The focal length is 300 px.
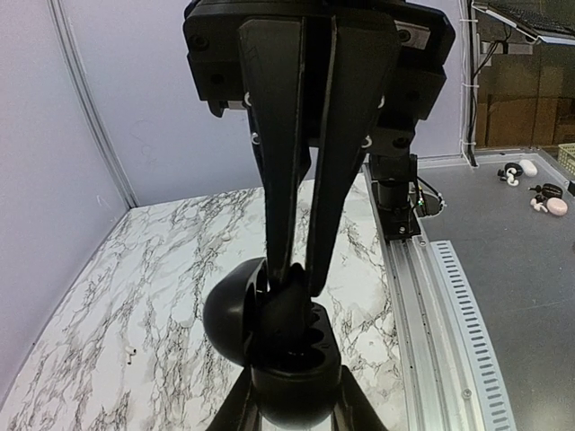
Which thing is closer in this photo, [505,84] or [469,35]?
[469,35]

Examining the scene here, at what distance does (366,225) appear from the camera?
56.2 centimetres

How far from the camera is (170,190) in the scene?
885mm

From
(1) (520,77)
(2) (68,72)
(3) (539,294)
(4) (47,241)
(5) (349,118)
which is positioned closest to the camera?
(5) (349,118)

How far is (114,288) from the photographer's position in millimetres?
562

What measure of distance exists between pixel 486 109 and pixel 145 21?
254.9 cm

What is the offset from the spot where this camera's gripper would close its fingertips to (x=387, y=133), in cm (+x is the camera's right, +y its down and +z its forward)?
(4.0, -9.1, 3.0)

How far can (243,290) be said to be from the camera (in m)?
0.08

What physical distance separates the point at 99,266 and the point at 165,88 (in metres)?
0.49

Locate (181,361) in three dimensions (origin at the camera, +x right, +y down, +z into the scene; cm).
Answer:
(-16.6, 20.7, 39.6)

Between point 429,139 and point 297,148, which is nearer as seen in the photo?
point 297,148

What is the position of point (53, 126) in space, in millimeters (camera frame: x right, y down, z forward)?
(-629, -251, 598)

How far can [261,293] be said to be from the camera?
87 millimetres

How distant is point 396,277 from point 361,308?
8.6 centimetres

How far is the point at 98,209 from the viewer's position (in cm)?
76.5

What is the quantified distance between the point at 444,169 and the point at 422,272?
358 millimetres

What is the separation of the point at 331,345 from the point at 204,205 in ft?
2.40

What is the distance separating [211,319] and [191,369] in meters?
0.37

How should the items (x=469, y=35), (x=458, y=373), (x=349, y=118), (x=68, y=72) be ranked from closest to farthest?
1. (x=349, y=118)
2. (x=458, y=373)
3. (x=469, y=35)
4. (x=68, y=72)

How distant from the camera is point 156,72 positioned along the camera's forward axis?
2.202 feet

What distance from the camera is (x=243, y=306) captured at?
0.08 m

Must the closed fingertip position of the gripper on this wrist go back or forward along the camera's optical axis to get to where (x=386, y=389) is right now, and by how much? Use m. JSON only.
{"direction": "forward", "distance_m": 0.218}

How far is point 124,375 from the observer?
15.04 inches

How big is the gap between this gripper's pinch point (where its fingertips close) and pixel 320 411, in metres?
0.03

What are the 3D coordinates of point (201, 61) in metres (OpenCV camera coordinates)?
(-0.033, -0.058, 0.097)

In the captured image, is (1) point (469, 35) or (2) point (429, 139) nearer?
(1) point (469, 35)

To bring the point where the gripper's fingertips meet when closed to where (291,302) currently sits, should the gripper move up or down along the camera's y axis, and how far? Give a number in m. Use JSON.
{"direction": "up", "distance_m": 0.031}
